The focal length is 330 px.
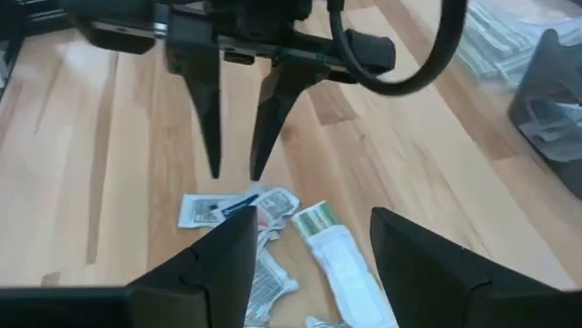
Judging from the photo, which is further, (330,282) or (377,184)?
(377,184)

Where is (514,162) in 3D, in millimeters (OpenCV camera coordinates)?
(200, -1, 297)

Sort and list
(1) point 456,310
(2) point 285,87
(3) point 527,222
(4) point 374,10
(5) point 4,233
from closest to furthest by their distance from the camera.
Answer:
1. (1) point 456,310
2. (2) point 285,87
3. (3) point 527,222
4. (5) point 4,233
5. (4) point 374,10

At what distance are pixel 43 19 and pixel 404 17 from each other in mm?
507

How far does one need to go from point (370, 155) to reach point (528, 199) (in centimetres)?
13.4

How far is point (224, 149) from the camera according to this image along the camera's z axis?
326 millimetres

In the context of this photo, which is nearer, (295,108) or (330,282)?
(330,282)

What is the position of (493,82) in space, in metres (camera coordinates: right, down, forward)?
(0.216, -0.087, 0.352)

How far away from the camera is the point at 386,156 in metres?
0.309

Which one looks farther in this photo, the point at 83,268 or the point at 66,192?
the point at 66,192

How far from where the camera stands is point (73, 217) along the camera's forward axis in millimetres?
293

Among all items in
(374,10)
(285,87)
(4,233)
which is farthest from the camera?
(374,10)

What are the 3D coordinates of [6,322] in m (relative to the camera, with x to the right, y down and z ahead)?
(-0.031, 0.017, 0.035)

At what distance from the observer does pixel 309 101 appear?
355 mm

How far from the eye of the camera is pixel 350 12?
0.442 metres

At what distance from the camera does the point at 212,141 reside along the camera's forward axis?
0.194 m

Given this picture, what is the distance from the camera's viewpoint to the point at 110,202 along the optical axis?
299 millimetres

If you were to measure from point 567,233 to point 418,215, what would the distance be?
0.111 metres

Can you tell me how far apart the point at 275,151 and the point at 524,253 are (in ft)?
0.723

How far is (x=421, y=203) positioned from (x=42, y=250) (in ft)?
1.078

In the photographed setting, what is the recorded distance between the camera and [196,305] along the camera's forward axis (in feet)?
0.181

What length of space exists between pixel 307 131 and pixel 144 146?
0.169 metres

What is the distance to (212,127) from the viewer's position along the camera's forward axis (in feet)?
0.626
